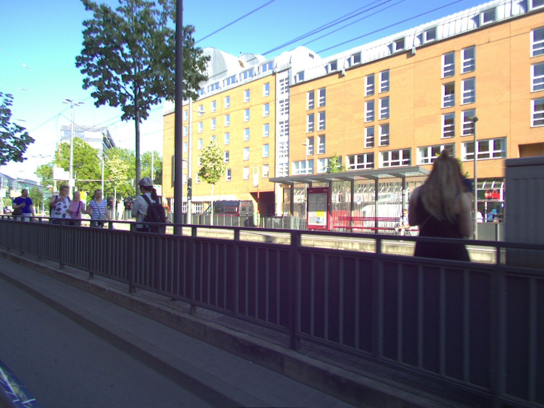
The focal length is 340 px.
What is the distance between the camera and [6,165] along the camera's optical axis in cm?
1428

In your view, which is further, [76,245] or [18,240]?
[18,240]

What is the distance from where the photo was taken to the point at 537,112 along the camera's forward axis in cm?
2711

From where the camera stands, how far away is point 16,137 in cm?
1461

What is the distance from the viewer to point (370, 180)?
15.4 metres

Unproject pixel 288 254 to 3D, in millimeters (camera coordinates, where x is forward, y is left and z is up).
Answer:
(11787, -566, -1703)

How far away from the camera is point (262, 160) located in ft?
154

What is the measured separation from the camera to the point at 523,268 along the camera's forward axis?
28.7 feet

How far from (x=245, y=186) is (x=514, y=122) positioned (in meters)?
32.1

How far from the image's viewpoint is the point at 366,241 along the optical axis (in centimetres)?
1252

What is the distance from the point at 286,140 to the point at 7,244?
3739cm

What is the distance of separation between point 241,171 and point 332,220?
3427 centimetres

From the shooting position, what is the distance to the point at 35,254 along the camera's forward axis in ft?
24.8

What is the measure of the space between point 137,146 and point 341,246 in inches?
340

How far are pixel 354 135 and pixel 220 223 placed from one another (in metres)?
36.3

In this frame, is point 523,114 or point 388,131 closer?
point 523,114

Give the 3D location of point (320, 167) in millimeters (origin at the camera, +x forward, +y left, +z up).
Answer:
(40914, -5924, 4303)

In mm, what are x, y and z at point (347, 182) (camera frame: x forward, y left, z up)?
(16117, -3613, 978)

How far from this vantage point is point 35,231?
25.0ft

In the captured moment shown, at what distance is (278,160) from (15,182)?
3829cm

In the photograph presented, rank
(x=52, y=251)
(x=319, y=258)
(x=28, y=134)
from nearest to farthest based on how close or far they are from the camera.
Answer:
(x=52, y=251)
(x=319, y=258)
(x=28, y=134)

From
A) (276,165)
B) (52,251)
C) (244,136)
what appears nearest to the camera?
(52,251)

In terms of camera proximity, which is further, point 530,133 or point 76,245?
point 530,133
